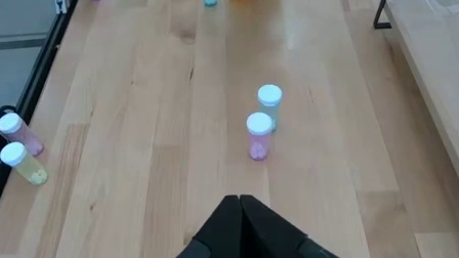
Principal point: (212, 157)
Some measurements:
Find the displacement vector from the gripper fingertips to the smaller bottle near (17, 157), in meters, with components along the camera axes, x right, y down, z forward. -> (-0.226, -0.012, 0.256)
